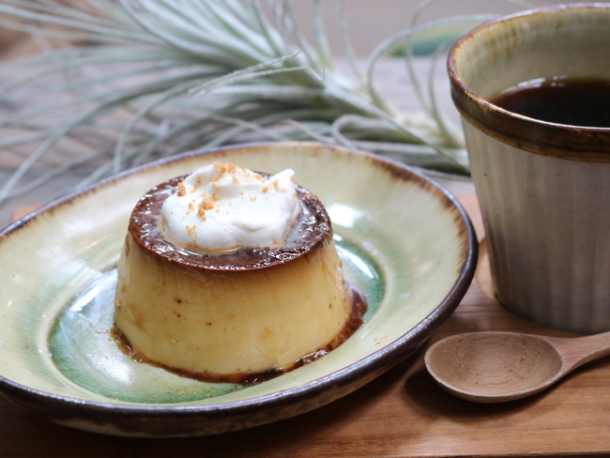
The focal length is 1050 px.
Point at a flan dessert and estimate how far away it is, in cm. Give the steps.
Location: (231, 278)
Endpoints: (118, 267), (362, 297)
Size in pixels = √((362 - 118)² + (297 - 267)²) = 246 px
Actual size ≈ 7.4 cm
Distance from the camera = focal length × actual size / size in pixels = 1050 × 7.4 / 246 = 31.6 cm
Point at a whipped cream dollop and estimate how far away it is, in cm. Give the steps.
Location: (229, 208)
Endpoints: (161, 218), (298, 201)
Size in pixels = √((298 - 161)² + (218 - 201)²) = 138 px
Actual size ≈ 4.2 cm
Distance from the camera = focal length × actual size / size in pixels = 1050 × 4.2 / 138 = 32.0 cm
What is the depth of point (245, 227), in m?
0.312
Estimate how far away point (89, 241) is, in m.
0.362
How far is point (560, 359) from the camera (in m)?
0.311
